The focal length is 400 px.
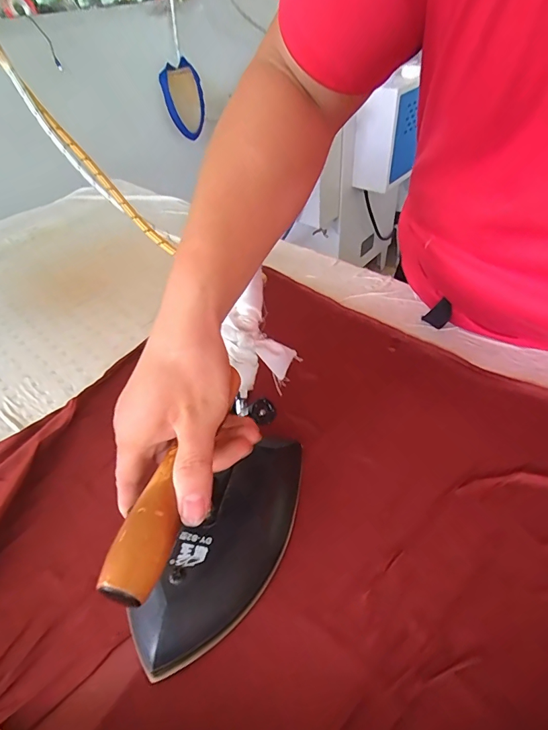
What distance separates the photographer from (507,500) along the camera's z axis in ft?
1.11

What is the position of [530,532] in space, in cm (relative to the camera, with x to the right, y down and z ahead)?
(20.3, 13.3, 31.9)

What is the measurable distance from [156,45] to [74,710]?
1.62 metres

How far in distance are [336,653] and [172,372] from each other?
220 millimetres

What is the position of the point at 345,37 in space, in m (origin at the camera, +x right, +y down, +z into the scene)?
(0.046, -0.212, 0.261)

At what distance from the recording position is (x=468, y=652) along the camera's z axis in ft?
0.88

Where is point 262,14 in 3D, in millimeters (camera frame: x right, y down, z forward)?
(-42, -1249, 1433)

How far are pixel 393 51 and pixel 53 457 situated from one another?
1.454 ft

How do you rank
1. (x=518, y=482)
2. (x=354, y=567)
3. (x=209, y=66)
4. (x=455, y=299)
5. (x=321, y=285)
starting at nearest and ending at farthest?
(x=354, y=567)
(x=518, y=482)
(x=455, y=299)
(x=321, y=285)
(x=209, y=66)

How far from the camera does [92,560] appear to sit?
330 mm

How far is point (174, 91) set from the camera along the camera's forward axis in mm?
1381

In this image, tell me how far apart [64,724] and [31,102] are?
2.431ft

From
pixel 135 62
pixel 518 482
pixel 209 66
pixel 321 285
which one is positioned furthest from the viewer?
pixel 209 66

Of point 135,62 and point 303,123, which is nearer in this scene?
point 303,123

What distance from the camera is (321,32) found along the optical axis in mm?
262

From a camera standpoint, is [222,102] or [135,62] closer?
[135,62]

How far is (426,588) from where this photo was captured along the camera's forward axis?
29.7cm

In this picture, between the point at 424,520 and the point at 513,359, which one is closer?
the point at 424,520

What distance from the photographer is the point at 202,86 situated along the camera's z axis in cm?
146.5

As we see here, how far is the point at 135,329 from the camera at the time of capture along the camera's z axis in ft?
1.79

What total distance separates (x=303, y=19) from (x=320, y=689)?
1.437 ft

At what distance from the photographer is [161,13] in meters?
1.25
